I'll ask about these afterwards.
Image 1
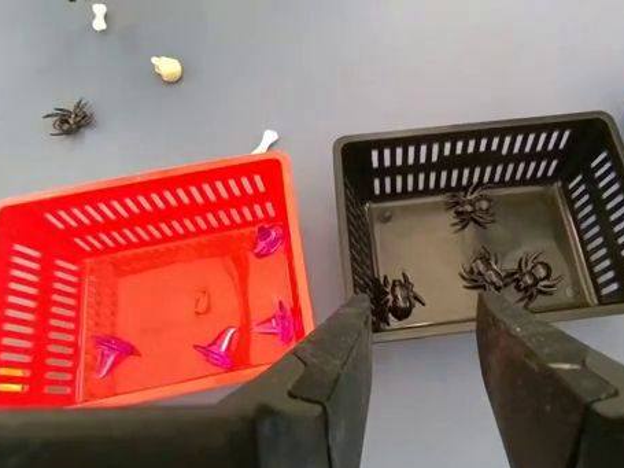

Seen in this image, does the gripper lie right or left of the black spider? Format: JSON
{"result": "right"}
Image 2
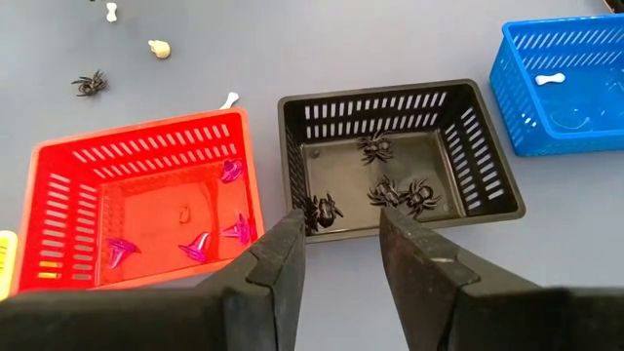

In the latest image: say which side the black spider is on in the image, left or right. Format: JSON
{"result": "left"}
